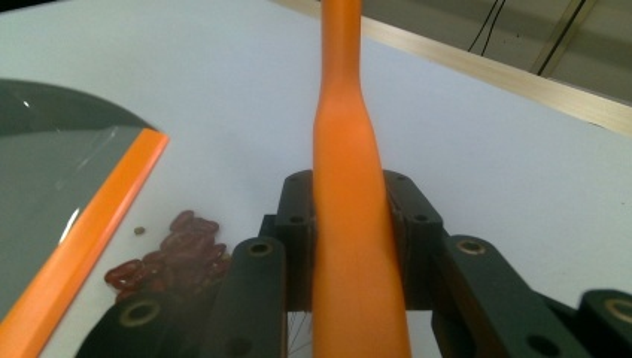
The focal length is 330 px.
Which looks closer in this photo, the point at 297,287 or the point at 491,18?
the point at 297,287

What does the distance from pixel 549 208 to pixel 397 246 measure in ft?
0.54

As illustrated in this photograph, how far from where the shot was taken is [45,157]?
204mm

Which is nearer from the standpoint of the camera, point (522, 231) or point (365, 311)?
point (365, 311)

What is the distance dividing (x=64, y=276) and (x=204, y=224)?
0.216 feet

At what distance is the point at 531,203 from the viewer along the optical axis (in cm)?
19.6

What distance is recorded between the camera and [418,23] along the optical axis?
1.30 metres

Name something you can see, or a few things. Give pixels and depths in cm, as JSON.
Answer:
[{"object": "orange lip", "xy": [90, 224], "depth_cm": 16.9}, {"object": "beans", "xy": [167, 258], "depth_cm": 15.6}, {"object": "orange handle", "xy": [351, 246], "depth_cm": 8.1}]

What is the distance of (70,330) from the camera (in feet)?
0.44

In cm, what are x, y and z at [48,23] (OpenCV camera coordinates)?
(-28.2, -16.4, 34.0)

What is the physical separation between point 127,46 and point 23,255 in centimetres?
23.0

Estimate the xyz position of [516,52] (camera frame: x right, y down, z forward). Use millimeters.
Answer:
(734, -458, 1174)

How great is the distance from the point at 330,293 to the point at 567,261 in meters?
0.16

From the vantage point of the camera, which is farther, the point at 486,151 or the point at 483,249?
the point at 486,151

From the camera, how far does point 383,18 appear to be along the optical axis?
137.0 centimetres

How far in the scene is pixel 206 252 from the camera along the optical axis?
159 mm

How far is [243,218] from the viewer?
17.8 centimetres

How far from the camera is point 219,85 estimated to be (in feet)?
0.89
